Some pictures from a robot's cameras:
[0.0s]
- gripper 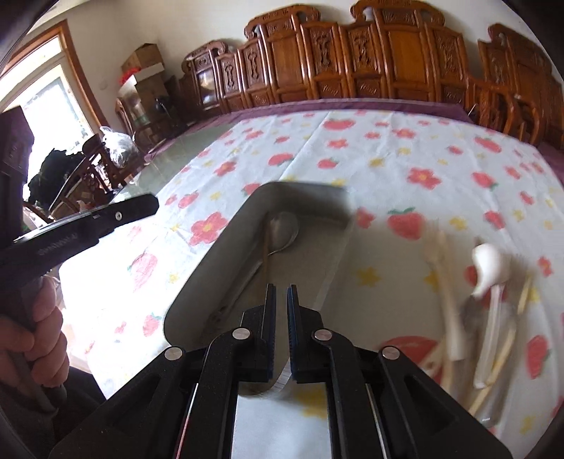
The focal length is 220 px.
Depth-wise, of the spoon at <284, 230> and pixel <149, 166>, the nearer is the spoon at <284, 230>.
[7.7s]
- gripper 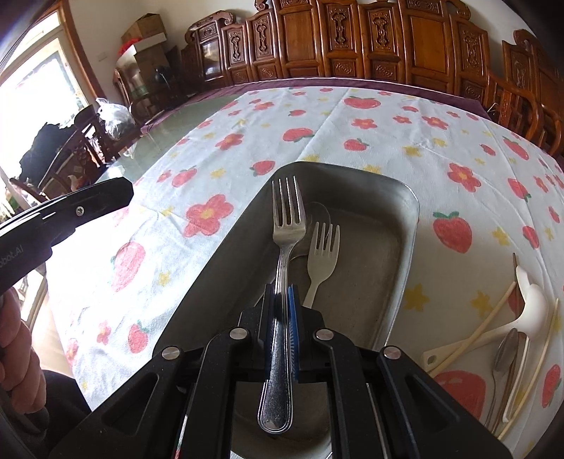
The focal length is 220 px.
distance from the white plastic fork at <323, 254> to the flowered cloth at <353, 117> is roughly 11.8 inches
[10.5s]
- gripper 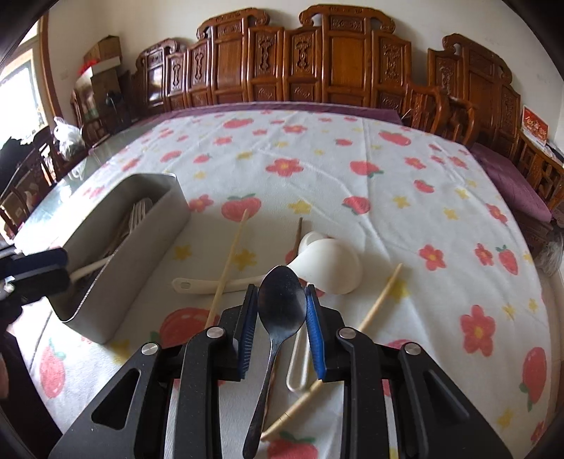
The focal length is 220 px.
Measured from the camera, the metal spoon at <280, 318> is 4.5 inches away.
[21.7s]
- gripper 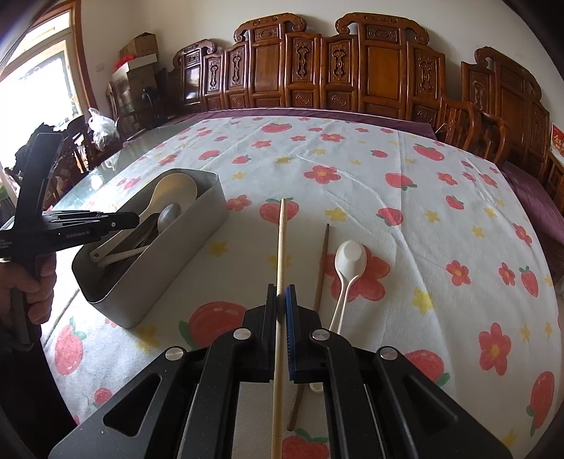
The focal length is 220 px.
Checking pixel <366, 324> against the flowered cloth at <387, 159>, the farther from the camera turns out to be the flowered cloth at <387, 159>.
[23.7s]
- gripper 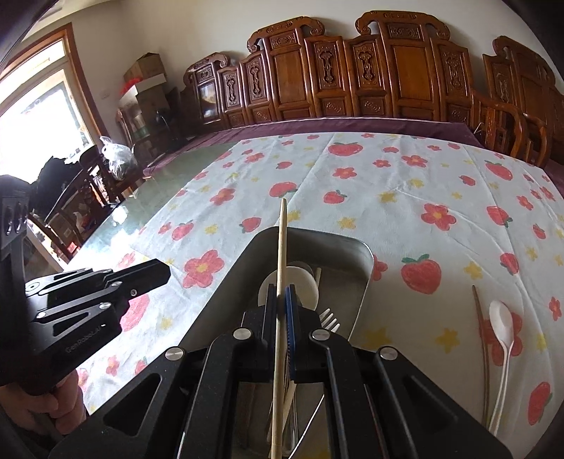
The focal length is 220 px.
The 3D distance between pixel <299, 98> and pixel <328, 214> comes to 43.7 inches.
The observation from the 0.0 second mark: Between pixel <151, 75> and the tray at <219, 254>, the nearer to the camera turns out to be the tray at <219, 254>.
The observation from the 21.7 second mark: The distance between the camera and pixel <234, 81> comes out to 46.9 inches.
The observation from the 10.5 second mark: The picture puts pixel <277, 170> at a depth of 12.4 inches.
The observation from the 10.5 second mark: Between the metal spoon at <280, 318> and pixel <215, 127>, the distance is 20.8 inches.
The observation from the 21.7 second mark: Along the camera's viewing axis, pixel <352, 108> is 39.0 inches out.
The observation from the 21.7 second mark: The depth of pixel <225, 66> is 45.5 inches.
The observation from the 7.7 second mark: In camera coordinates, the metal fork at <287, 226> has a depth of 6.4 inches.
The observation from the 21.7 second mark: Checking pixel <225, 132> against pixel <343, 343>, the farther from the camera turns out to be pixel <225, 132>.
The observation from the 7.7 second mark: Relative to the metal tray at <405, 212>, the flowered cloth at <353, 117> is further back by 7.2 inches.
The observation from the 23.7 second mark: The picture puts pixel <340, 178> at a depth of 14.4 inches.
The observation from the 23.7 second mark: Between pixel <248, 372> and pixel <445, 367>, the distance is 7.1 inches.
